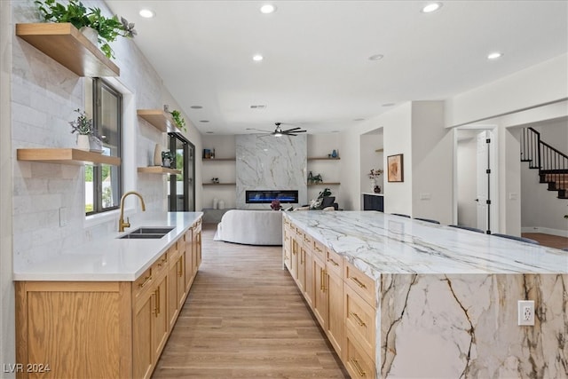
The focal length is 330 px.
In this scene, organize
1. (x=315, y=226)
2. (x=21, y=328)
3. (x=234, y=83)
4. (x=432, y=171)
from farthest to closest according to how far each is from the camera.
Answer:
(x=432, y=171) → (x=234, y=83) → (x=315, y=226) → (x=21, y=328)

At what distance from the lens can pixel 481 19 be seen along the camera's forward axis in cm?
311

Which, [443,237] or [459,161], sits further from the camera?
[459,161]

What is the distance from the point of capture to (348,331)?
2.02 metres

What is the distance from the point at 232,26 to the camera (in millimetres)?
3166

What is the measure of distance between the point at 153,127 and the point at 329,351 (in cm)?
341

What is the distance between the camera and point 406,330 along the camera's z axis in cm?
151

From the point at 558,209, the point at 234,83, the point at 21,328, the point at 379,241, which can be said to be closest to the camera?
the point at 21,328

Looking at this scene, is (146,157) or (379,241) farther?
(146,157)

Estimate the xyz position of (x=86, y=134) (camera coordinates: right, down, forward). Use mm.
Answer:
(-1260, -351, 2076)

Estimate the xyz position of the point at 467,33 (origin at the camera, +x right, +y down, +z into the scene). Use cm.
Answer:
(191, -163, 340)

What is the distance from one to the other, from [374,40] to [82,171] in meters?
3.11

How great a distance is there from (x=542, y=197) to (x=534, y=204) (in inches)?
10.0

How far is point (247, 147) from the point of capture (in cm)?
1038

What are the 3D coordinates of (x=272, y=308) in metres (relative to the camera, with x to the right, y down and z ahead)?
(-0.12, 1.25, 3.42)

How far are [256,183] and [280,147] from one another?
139 cm

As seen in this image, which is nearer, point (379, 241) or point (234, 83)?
point (379, 241)

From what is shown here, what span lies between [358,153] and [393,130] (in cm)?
205

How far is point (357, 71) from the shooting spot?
179 inches

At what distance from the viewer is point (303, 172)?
1044cm

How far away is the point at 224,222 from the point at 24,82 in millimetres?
5499

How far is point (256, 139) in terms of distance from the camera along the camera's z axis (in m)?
10.4

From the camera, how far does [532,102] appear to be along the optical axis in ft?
14.5
